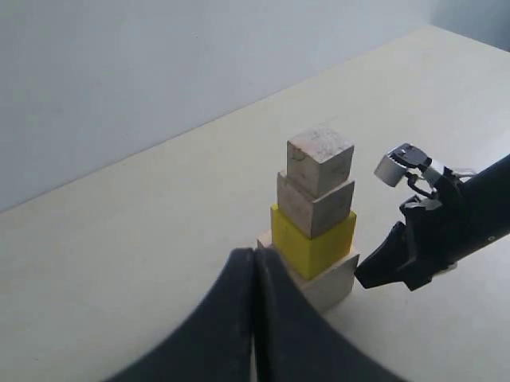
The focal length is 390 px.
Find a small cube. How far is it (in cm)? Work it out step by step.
Location: (319, 154)
Opposite edges: (292, 138), (345, 180)
Apparent span = √((345 - 292)² + (180 - 138)²) = 68 px
Actual span ≈ 5.8 cm
Distance = focal length × actual span / apparent span = 390 × 5.8 / 68 = 33.3 cm
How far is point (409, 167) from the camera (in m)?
0.339
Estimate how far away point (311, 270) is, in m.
0.387
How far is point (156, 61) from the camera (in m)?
0.609
